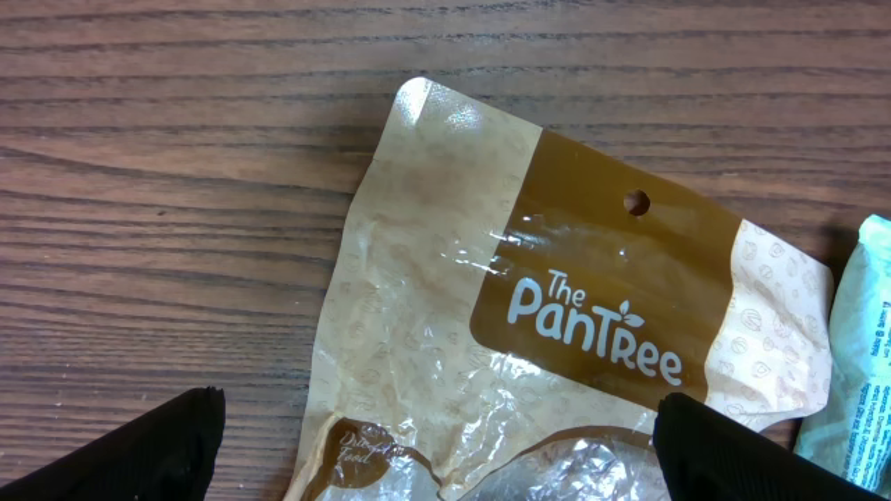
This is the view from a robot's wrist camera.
> I'd like to know the width of the label @ 607,287.
Roughly 6.9cm.
> What's the distance from my viewpoint to the packet @ 531,308?
Roughly 12.5cm.
